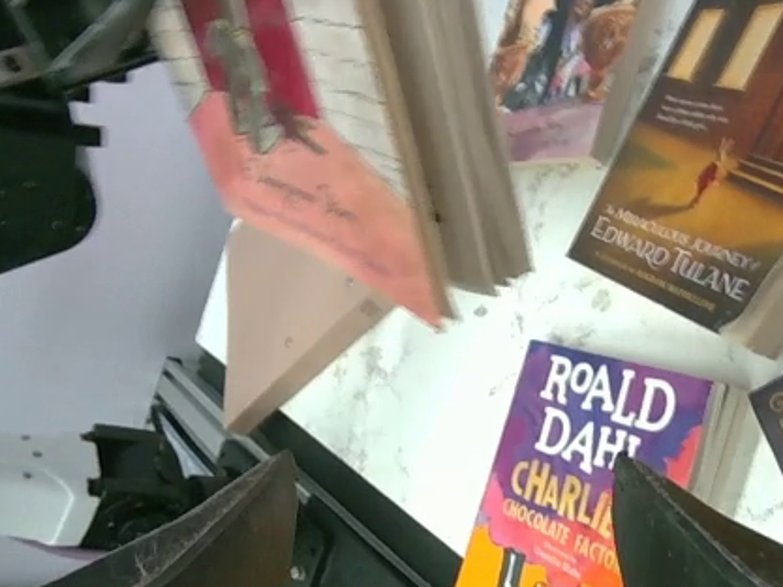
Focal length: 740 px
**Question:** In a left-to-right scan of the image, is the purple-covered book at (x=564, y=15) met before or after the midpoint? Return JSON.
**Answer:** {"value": "after"}

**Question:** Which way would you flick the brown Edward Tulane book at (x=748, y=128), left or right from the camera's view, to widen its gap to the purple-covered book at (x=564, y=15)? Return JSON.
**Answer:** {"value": "right"}

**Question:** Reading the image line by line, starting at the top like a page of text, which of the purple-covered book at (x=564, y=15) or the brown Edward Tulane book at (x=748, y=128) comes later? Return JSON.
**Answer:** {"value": "the brown Edward Tulane book"}

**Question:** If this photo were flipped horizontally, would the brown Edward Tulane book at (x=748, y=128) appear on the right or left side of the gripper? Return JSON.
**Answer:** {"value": "left"}

